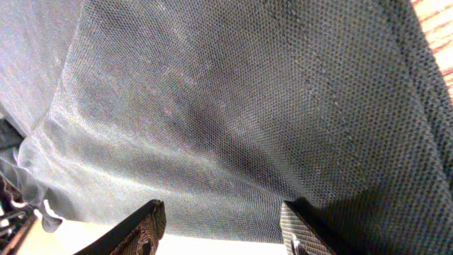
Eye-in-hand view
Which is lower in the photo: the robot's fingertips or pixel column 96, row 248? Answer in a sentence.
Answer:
In the photo, pixel column 96, row 248 appears lower than the robot's fingertips.
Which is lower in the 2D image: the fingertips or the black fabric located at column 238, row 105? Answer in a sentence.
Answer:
The fingertips are lower in the 2D image.
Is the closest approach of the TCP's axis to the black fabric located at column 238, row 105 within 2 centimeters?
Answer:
No
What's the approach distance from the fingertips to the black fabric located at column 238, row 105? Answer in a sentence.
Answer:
The fingertips would draw even with the black fabric located at column 238, row 105 after a forward move of 0.6 centimeters.
